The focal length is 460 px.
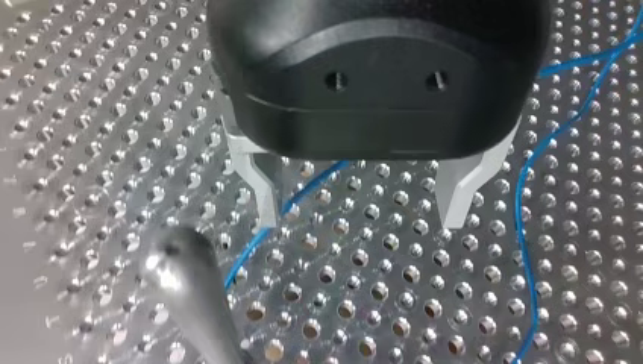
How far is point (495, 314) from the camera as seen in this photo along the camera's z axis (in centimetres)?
23.9

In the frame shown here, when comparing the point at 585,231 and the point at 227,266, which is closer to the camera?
the point at 227,266

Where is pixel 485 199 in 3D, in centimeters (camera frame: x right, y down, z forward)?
(9.3, 0.2, 27.0)

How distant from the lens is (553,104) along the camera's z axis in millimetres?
311

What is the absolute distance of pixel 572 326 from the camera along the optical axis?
241mm

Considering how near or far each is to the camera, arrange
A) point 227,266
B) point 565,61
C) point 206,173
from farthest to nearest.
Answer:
point 565,61 > point 206,173 > point 227,266

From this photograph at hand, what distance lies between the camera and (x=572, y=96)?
0.32 metres

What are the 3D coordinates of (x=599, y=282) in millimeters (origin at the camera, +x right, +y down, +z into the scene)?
(150, 48, 255)

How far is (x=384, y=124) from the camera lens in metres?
0.09

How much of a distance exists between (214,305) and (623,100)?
335mm

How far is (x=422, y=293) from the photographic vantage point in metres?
0.24

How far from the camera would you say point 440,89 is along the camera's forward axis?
8.2cm

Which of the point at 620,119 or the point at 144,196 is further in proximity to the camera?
the point at 620,119

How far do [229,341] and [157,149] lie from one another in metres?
0.16

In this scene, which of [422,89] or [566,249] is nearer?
[422,89]

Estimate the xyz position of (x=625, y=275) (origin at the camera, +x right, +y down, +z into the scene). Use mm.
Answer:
(167, 44, 259)

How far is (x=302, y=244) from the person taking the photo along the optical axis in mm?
248

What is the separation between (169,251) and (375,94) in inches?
1.75

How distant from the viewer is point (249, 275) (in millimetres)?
233

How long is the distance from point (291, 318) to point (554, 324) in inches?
5.37

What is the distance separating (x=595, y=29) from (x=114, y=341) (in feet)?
1.26

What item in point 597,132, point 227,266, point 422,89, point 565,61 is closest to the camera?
point 422,89

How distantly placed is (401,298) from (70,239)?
169 mm
